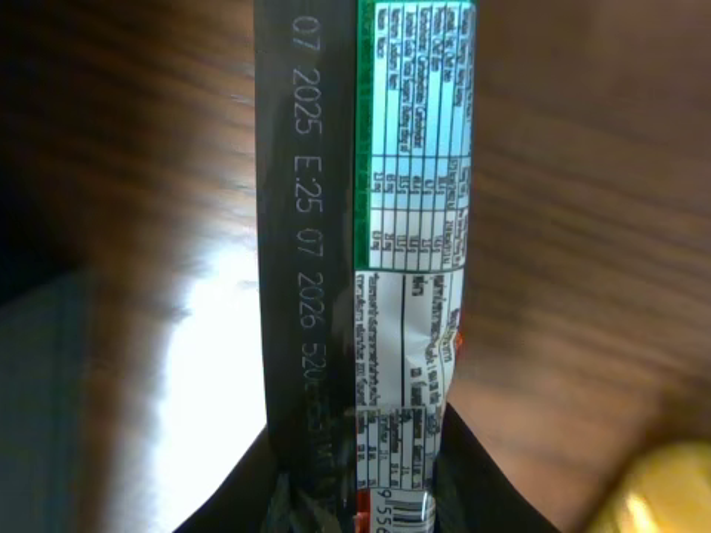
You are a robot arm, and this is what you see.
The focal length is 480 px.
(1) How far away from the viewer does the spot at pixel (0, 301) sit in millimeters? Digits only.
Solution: 99
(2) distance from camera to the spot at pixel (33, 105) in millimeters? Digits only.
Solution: 110
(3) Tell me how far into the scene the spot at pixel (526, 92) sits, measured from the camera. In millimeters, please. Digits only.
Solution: 101
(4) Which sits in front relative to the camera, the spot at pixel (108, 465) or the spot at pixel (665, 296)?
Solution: spot at pixel (665, 296)
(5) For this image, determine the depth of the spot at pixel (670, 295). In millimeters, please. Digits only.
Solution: 113
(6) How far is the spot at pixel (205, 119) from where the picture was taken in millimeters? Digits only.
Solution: 108
